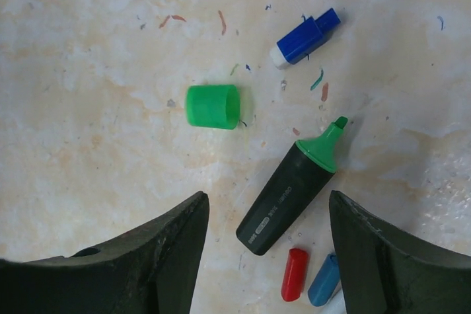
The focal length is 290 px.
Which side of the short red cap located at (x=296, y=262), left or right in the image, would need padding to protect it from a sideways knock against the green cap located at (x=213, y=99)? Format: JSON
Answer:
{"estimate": "left"}
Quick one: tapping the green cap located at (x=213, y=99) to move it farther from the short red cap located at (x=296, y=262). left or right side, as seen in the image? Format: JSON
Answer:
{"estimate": "right"}
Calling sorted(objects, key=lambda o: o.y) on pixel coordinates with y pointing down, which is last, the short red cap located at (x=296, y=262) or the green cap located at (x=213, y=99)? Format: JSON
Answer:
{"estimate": "the short red cap"}
